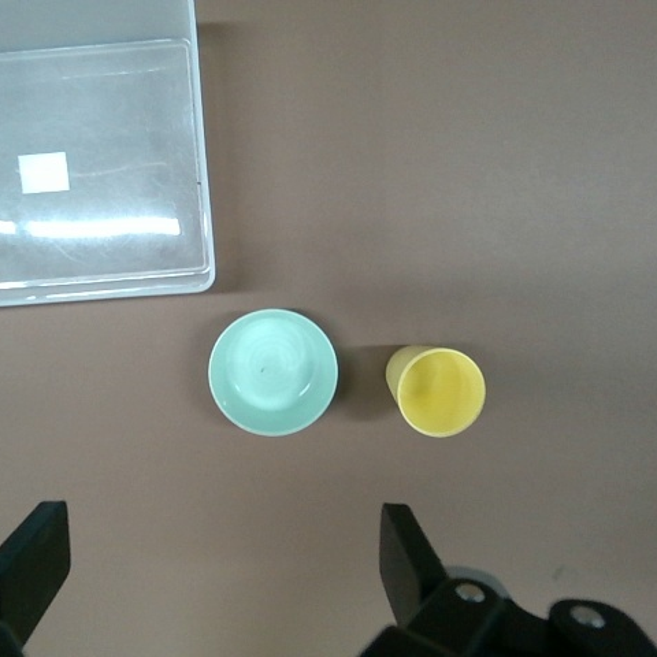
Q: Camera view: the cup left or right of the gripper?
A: Right
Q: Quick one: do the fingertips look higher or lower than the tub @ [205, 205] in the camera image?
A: Lower
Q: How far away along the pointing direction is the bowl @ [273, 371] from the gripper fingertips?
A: Roughly 37.2 cm
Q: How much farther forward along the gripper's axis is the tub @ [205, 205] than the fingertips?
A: Roughly 28.5 cm
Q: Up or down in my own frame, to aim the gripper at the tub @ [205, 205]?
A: Up
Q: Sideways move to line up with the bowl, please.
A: 2.5 cm to the right
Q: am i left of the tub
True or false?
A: False
